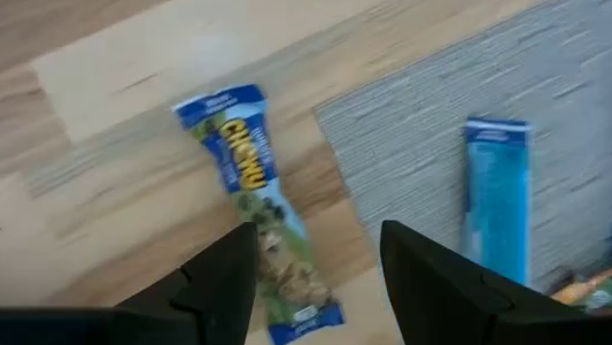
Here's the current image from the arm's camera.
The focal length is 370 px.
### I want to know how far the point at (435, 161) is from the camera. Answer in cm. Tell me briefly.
The z-distance from the camera to the point at (435, 161) is 22.0 cm.

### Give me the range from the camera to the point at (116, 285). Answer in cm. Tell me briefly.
The point at (116, 285) is at a depth of 18.8 cm.

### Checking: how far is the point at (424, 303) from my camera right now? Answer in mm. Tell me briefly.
The range from the camera to the point at (424, 303) is 81 mm.

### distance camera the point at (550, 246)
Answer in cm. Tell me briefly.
From the lens, the point at (550, 246) is about 24.0 cm away.

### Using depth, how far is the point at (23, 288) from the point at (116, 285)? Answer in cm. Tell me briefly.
As the crow flies, the point at (23, 288) to the point at (116, 285) is 4.4 cm.

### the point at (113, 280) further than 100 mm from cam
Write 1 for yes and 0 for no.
1

